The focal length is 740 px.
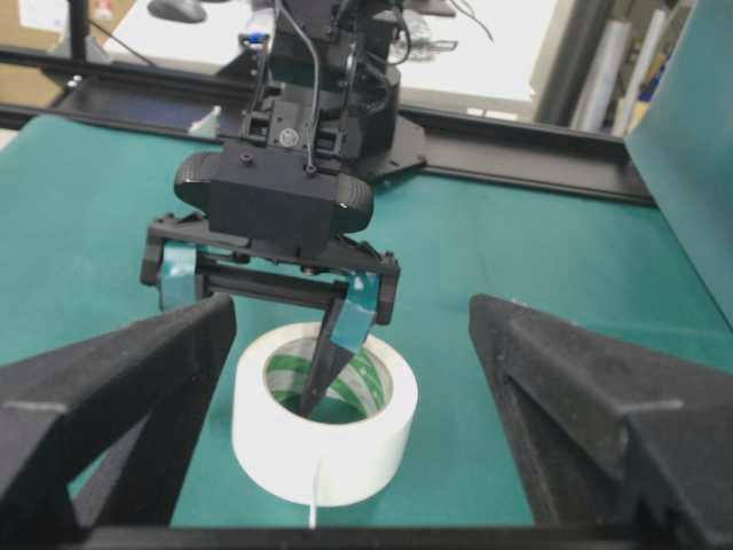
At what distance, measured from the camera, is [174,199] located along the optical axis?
690 millimetres

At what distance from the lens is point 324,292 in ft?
1.31

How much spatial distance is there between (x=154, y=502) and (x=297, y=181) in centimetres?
21.5

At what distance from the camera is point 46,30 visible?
3.28 m

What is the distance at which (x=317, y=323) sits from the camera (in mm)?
441

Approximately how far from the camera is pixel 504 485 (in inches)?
18.25

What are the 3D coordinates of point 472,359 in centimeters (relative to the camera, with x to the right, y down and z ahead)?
(8.4, 5.6, 56.5)

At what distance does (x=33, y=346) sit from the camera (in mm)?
497

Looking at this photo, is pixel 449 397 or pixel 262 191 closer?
pixel 262 191

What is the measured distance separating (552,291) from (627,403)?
0.60 meters

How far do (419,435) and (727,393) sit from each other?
41.1 cm

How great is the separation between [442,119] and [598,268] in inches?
13.67

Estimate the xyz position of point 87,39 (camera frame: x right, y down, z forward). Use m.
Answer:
(-0.356, -0.319, 0.964)

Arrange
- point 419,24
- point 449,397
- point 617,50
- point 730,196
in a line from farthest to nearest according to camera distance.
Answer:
point 617,50 > point 419,24 > point 730,196 > point 449,397

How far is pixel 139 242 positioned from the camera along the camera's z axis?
0.62m

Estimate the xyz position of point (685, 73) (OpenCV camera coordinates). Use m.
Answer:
(0.371, -0.243, 0.854)

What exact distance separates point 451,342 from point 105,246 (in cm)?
29.0

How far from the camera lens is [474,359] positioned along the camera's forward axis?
56.5cm

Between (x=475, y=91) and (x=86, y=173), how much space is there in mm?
897

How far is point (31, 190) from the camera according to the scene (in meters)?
0.66

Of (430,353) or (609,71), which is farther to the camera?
(609,71)

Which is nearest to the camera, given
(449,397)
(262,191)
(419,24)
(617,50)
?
(262,191)

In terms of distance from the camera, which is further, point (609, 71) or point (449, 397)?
point (609, 71)
